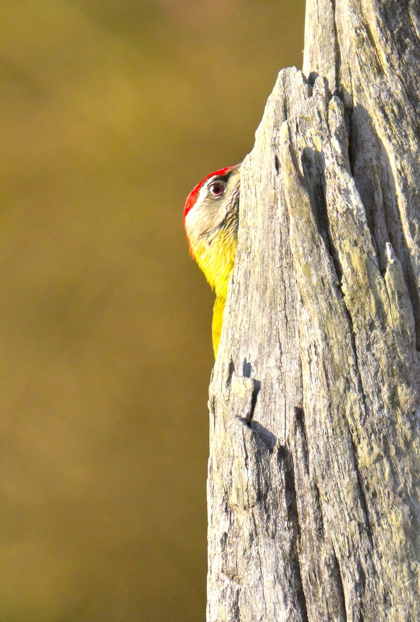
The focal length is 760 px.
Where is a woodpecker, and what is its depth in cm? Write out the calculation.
Pixel: (214, 233)
Edge pixels: (215, 171), (215, 354)
Size in pixels = 354 − 171 = 183 px
Actual size ≈ 8.5 cm
Distance = focal length × actual size / size in pixels = 760 × 8.5 / 183 = 35.3 cm
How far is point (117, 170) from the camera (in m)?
0.427
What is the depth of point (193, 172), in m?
0.438
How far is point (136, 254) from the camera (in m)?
0.428
